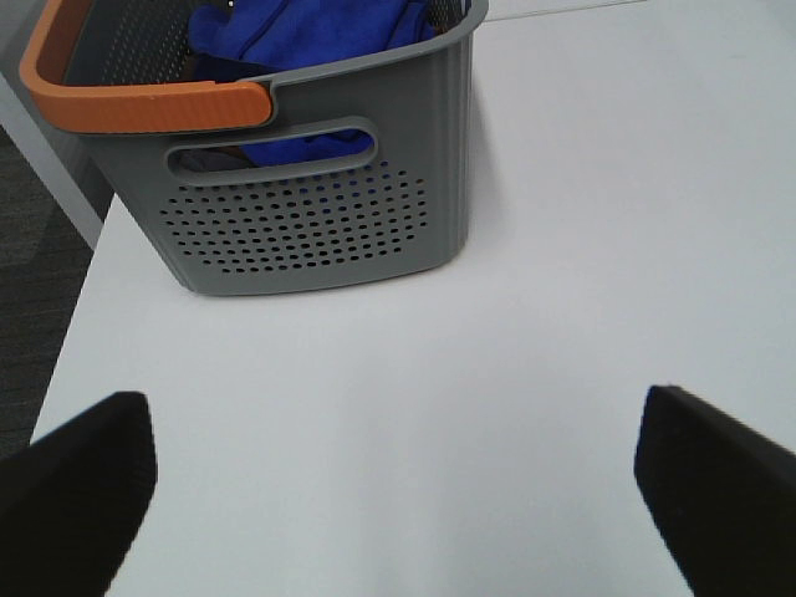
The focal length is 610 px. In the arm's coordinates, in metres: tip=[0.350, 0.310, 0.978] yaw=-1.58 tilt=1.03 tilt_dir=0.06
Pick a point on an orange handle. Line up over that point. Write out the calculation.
Orange handle: at (137, 106)
Where the gripper would land: below the picture
Offset right in the picture ≈ -0.138 m
Offset up in the picture ≈ 0.210 m
Picture right, in the arm's axes = (cos(yaw), sin(yaw)) = (cos(-1.58), sin(-1.58)) = (-0.009, -1.000)
Picture up, in the arm's axes = (-sin(yaw), cos(yaw)) = (1.000, -0.009)
Move = offset right × picture right + offset up × picture up = -0.138 × (-0.009, -1.000) + 0.210 × (1.000, -0.009) = (0.211, 0.136) m
Goal = tip + move = (0.350, 0.310) + (0.211, 0.136) = (0.561, 0.446) m
Length of the move = √(0.211² + 0.136²) = 0.251 m
Already lined up (within 0.02 m)? 0.251 ≥ 0.02, so no
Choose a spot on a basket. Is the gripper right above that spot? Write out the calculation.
Basket: at (323, 224)
Where the gripper would land: below the picture
Offset right in the picture ≈ -0.063 m
Offset up in the picture ≈ 0.220 m
Picture right, in the arm's axes = (cos(yaw), sin(yaw)) = (cos(-1.58), sin(-1.58)) = (-0.009, -1.000)
Picture up, in the arm's axes = (-sin(yaw), cos(yaw)) = (1.000, -0.009)
Move = offset right × picture right + offset up × picture up = -0.063 × (-0.009, -1.000) + 0.220 × (1.000, -0.009) = (0.221, 0.061) m
Goal = tip + move = (0.350, 0.310) + (0.221, 0.061) = (0.571, 0.371) m
Length of the move = √(0.221² + 0.061²) = 0.229 m
Lined up (within 0.02 m)? 0.229 ≥ 0.02, so no
